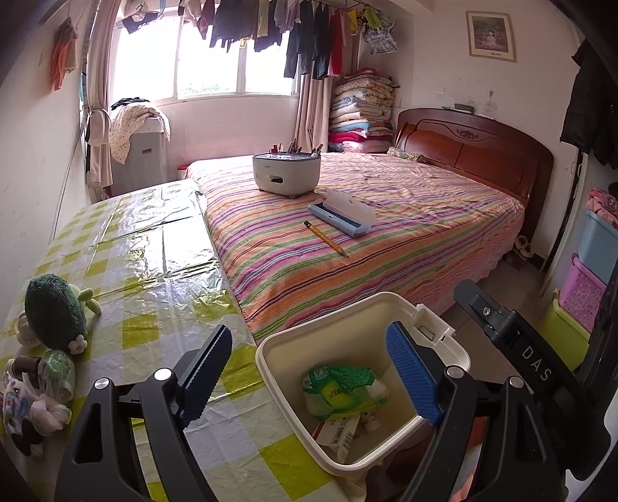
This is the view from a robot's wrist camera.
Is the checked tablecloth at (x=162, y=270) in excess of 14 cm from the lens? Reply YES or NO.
YES.
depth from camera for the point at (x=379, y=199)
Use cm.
Roughly 70.3 cm.
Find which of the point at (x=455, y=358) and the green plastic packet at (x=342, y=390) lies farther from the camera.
The green plastic packet at (x=342, y=390).
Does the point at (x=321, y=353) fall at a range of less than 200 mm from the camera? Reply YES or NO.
NO.
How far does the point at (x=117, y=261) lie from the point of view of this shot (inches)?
Roughly 14.4 in.
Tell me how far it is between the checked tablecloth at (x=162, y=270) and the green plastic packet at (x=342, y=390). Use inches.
Roughly 13.8 in.
